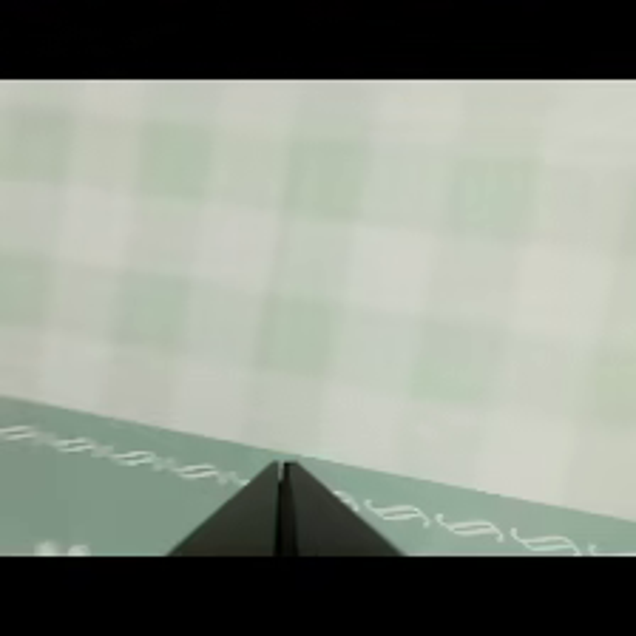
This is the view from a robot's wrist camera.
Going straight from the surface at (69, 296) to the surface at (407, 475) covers 8.4in.
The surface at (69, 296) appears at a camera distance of 14.7in.
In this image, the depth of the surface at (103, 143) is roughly 14.5in.
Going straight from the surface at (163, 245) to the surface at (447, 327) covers 6.3in.
